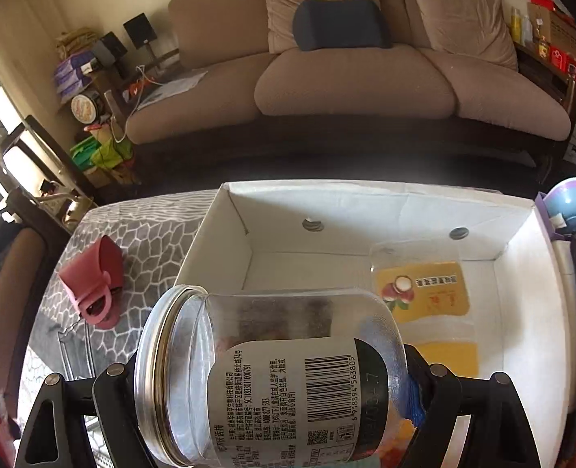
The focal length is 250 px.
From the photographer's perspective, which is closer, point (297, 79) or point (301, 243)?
point (301, 243)

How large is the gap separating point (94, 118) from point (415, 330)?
1792 millimetres

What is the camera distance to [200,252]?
0.189 m

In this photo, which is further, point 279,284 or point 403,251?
point 279,284

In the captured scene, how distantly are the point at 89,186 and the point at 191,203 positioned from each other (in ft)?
3.815

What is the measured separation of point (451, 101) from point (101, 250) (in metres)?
0.900

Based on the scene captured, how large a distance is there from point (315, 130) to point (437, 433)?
0.788m

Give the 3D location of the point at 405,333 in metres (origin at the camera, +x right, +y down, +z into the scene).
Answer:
(0.085, 0.070, 0.155)

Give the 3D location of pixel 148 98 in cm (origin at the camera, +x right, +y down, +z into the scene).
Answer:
(-60.2, -61.1, 86.3)

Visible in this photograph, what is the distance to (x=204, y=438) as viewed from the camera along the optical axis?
0.059 m

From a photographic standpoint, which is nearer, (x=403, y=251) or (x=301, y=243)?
(x=403, y=251)

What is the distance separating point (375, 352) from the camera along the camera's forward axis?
0.078 meters

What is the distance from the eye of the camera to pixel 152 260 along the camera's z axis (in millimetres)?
331

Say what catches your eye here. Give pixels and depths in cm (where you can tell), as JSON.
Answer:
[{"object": "dark cushion", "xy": [338, 24]}, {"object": "clear jar", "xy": [270, 380]}, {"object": "yellow fruit packet", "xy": [427, 295], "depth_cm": 16.6}, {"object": "brown sofa", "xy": [355, 83], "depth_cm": 61.1}]

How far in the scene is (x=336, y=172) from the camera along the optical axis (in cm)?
78.1

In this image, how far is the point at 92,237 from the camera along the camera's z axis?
1.332ft

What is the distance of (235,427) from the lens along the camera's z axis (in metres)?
0.057

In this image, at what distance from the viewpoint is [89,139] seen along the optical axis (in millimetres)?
1104
